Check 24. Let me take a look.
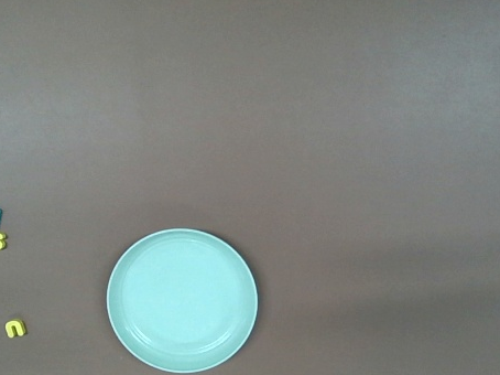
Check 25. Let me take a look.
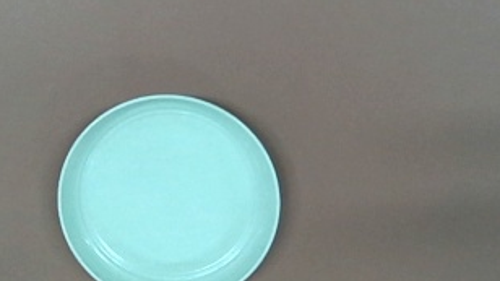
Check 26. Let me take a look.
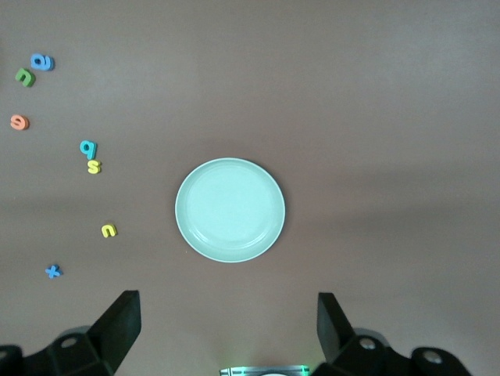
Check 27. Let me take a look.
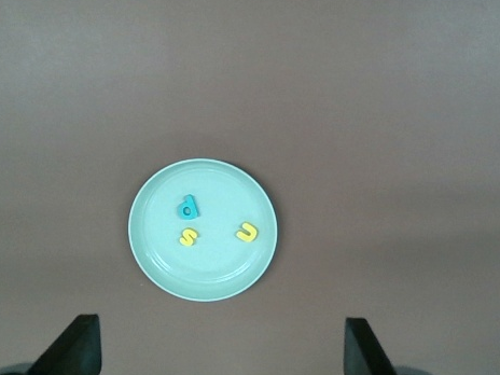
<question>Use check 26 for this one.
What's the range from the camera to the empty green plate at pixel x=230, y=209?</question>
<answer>56.7cm</answer>
